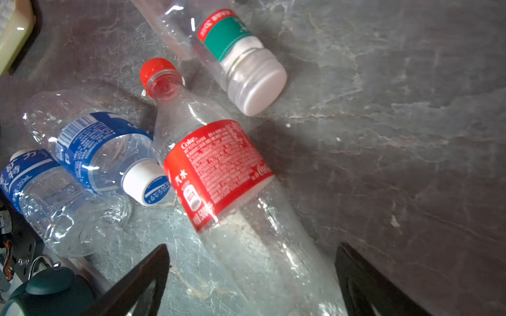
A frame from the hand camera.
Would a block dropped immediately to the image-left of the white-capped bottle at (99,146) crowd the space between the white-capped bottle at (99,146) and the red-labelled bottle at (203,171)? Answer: No.
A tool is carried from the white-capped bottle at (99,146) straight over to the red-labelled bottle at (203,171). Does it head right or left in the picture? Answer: Right.
